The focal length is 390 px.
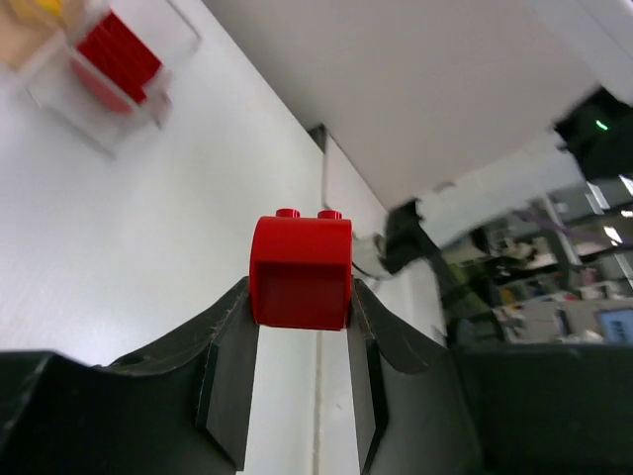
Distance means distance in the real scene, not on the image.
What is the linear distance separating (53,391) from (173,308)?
0.32 metres

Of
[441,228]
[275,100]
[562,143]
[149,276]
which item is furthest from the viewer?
[275,100]

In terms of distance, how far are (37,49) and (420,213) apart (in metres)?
0.45

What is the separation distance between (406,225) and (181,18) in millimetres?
403

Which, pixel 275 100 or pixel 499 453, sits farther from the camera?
pixel 275 100

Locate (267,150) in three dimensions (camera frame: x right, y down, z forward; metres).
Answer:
(-0.078, -0.128, 0.571)

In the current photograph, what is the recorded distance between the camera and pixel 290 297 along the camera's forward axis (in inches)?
5.00

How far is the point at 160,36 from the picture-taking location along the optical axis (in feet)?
1.46

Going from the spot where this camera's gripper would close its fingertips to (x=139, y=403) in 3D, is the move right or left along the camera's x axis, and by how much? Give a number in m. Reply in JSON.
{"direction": "left", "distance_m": 0.016}

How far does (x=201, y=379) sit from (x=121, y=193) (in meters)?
0.30

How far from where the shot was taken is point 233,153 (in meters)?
0.49

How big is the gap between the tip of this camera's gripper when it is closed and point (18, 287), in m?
0.20

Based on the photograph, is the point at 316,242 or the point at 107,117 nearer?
the point at 316,242

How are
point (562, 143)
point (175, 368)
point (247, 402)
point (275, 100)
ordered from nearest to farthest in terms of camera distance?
point (175, 368), point (247, 402), point (562, 143), point (275, 100)

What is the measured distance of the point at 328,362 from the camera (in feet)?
1.69

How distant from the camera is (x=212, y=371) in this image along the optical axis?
79 millimetres

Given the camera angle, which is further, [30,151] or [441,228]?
[441,228]

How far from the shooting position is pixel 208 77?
50.1 centimetres

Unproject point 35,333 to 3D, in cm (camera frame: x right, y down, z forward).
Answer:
(-17.8, 6.0, 24.0)

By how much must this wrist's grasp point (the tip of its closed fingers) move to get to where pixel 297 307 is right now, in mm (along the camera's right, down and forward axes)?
(-1, 4, -21)

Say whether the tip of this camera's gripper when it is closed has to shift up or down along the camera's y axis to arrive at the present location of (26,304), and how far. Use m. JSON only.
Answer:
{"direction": "down", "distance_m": 0.023}

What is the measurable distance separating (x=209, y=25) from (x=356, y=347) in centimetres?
58.2

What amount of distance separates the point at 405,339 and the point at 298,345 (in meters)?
0.41

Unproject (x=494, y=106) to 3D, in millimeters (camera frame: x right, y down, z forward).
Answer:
(329, -249, 729)

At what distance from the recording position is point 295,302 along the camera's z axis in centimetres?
12.8

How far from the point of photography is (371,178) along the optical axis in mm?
879

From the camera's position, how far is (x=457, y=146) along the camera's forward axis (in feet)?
2.63
